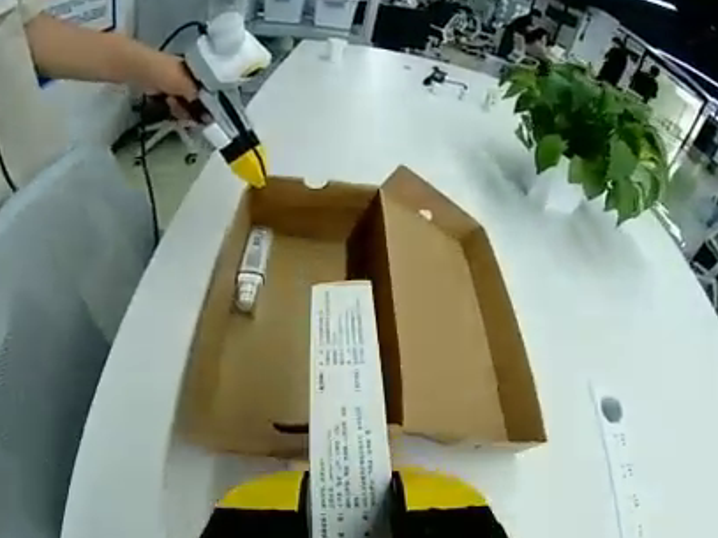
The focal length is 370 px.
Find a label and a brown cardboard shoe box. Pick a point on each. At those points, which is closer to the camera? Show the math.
Label: pixel (348, 448), depth ~ 11.5 cm
Brown cardboard shoe box: pixel (459, 385), depth ~ 31.9 cm
Compare the depths: 11.5 < 31.9
Closer to the camera: label
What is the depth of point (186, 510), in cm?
25.4
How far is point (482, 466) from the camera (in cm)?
32.1
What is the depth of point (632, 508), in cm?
29.8
